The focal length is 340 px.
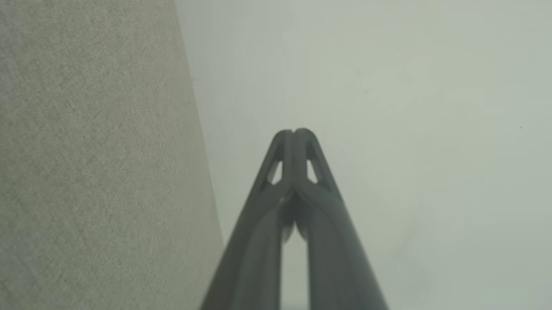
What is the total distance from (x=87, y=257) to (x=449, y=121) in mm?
687

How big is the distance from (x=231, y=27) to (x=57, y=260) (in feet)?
1.62

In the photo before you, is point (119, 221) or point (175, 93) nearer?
point (119, 221)

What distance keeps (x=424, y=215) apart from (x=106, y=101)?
0.85 metres

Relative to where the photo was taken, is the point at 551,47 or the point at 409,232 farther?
the point at 409,232

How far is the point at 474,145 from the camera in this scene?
0.72m

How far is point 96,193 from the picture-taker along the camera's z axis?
23.1cm

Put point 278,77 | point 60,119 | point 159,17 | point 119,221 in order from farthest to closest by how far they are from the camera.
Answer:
point 278,77, point 159,17, point 119,221, point 60,119

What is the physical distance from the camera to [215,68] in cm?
65.7

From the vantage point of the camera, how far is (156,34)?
0.30m

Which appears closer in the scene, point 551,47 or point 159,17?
point 159,17

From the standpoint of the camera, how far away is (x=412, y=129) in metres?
0.71

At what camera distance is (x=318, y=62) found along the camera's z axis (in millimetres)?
628

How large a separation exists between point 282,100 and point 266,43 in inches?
5.00

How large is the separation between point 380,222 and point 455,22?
21.86 inches

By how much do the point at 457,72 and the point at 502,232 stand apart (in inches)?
19.21

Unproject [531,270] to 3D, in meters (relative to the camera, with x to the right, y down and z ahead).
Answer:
(0.672, 0.310, 0.854)

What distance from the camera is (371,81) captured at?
64.4 cm

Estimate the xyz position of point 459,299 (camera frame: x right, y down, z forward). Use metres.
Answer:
(0.538, 0.425, 0.984)

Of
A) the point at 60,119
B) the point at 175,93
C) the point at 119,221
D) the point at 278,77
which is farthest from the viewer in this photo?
the point at 278,77

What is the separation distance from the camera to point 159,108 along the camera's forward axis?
0.31m

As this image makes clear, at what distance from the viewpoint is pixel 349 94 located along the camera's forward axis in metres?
0.67

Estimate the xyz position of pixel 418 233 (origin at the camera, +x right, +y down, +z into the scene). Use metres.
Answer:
(0.395, 0.218, 0.931)
